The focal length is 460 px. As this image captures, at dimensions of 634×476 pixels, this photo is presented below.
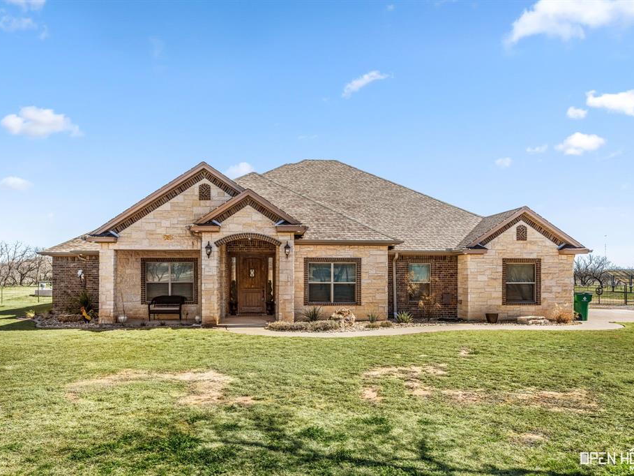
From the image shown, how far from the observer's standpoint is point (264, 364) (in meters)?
9.98

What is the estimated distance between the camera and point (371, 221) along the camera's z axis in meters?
20.9

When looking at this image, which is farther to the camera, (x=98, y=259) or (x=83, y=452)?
(x=98, y=259)

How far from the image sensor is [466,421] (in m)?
6.62

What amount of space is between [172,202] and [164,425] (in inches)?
468

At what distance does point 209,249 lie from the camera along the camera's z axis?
16.2 m

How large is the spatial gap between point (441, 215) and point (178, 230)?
1250cm

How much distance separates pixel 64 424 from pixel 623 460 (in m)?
7.06

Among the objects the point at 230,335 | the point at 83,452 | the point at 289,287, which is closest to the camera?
the point at 83,452

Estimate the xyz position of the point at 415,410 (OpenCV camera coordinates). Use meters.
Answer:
(1.49, 2.63, 7.07)

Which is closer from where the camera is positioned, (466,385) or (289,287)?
(466,385)

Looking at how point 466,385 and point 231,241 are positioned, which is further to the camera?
point 231,241

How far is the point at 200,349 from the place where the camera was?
38.4 feet

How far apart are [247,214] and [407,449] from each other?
1212 cm

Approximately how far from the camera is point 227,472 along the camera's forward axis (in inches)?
195

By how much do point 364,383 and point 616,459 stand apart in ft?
13.2

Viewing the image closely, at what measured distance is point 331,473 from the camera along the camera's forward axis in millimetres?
5000

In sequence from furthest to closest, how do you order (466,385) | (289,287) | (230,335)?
(289,287) → (230,335) → (466,385)

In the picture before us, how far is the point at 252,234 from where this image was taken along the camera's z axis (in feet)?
54.4

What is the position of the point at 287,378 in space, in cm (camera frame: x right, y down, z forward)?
(-58, 268, 879)

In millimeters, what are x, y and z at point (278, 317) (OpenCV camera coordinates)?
(-1390, 2880, 16588)

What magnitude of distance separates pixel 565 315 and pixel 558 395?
11.8 metres

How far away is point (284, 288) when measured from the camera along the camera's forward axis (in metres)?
16.6
